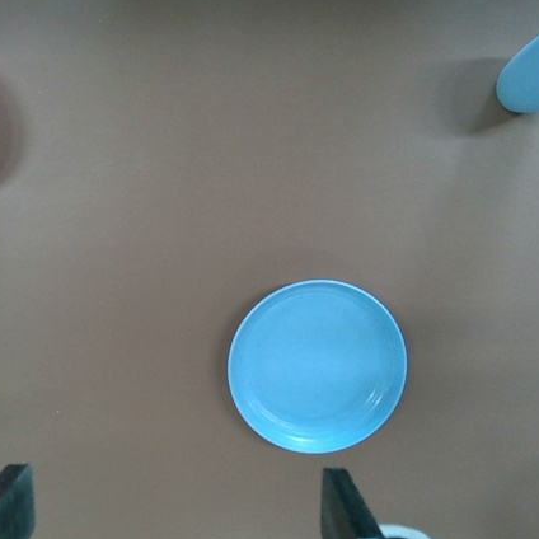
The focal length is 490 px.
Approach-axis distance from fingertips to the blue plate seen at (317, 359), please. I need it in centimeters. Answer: 39.6
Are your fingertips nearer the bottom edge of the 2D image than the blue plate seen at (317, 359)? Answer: yes
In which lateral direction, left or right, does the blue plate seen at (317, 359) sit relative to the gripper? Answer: right
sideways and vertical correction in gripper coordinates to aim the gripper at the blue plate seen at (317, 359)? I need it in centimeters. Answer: 13.3 right and 5.3 down
